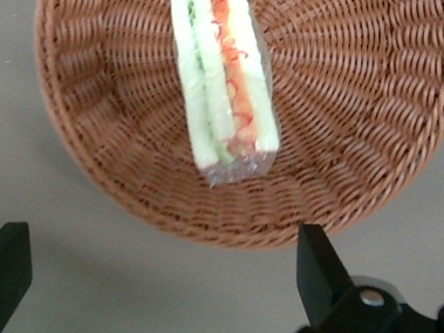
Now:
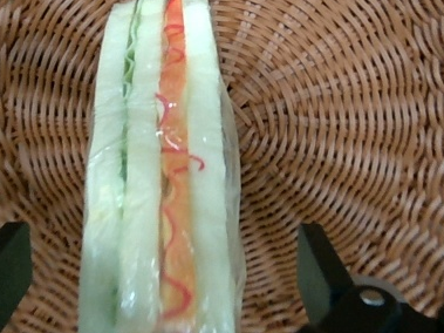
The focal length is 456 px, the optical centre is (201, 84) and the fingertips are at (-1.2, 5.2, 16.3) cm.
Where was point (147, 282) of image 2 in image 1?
[225, 115]
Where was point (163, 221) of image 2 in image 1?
[229, 86]
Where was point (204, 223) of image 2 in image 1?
[252, 82]
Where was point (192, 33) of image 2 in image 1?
out of view
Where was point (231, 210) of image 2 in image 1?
[267, 79]
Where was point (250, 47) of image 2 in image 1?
out of view
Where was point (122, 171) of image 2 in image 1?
[199, 65]
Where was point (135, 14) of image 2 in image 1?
out of view
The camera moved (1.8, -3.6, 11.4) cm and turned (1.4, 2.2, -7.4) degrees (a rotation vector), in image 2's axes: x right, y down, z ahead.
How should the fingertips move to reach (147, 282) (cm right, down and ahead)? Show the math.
Match in image 1: (225, 115)
Lens distortion: small
Corrected for the turn = (225, 115) rotated by (-1.4, -2.2, 7.4) degrees = (203, 128)
Disparity in y = 128 − 282 = -154 px
Pixels from centre = 128 − 84 = 44 px
Depth = (focal length × move down − pixels from centre × move ahead) ÷ disparity = (456 × (-3.6) − 44 × 11.4) ÷ (-154) = (-1641.6 − 501.6) ÷ (-154) = -2143.2 ÷ (-154) = 13.9 cm
Right of the camera = (x − centre x) × depth ÷ focal length = (147 − 201) × 13.9 ÷ 456 = -1.6 cm
Down from the camera = (y − centre y) × depth ÷ focal length = (282 − 84) × 13.9 ÷ 456 = 6.0 cm
Offset = (right, down, depth) − fingertips = (-1.6, 6.0, 13.9) − (-1.2, 5.2, 16.3) = (-0.4, 0.8, -2.4) cm
Between the fingers? maybe
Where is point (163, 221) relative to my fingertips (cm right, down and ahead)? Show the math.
Match in image 1: (229, 86)
Lens distortion: small
Corrected for the turn = (229, 86) rotated by (-1.4, -2.2, 7.4) degrees = (210, 100)
Disparity in y = 100 − 221 = -121 px
Pixels from centre = 100 − 84 = 16 px
Depth = (focal length × move down − pixels from centre × move ahead) ÷ disparity = (456 × (-3.6) − 16 × 11.4) ÷ (-121) = (-1641.6 − 182.4) ÷ (-121) = -1824 ÷ (-121) = 15.1 cm
Right of the camera = (x − centre x) × depth ÷ focal length = (163 − 201) × 15.1 ÷ 456 = -1.3 cm
Down from the camera = (y − centre y) × depth ÷ focal length = (221 − 84) × 15.1 ÷ 456 = 4.5 cm
Offset = (right, down, depth) − fingertips = (-1.3, 4.5, 15.1) − (-1.2, 5.2, 16.3) = (-0.1, -0.7, -1.2) cm
Between the fingers? yes
